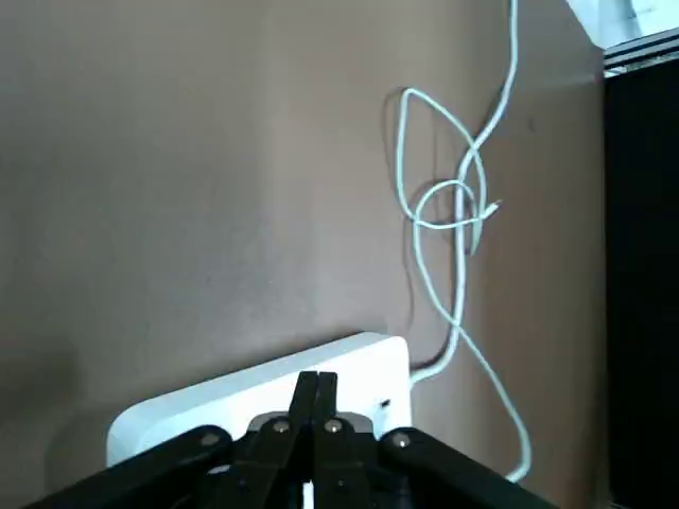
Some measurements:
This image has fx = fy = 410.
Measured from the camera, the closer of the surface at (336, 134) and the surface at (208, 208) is the surface at (208, 208).
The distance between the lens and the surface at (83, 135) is 16 cm.
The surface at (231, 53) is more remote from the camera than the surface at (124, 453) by 6 cm.
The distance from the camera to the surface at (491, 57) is 48 cm.
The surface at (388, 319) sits 32 cm from the camera.
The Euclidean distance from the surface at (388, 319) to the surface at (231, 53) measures 21 cm.
